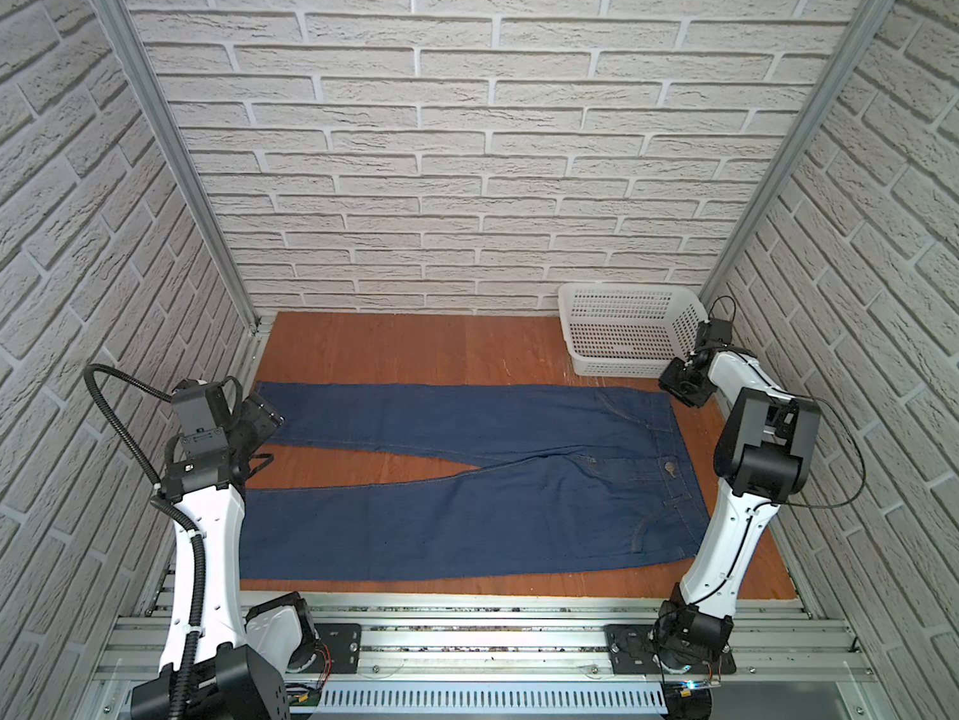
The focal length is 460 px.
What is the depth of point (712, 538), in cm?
65.3
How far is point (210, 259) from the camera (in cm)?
107.2
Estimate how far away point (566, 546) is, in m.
0.865
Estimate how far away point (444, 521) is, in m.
0.896
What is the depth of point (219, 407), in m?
0.597
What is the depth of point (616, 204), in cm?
103.0
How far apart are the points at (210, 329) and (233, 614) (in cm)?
81.6
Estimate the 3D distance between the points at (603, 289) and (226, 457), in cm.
98.6
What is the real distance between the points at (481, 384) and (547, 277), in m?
0.328
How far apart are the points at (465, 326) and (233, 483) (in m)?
0.813
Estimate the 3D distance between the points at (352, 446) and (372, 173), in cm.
58.0
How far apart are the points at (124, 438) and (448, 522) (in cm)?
56.0
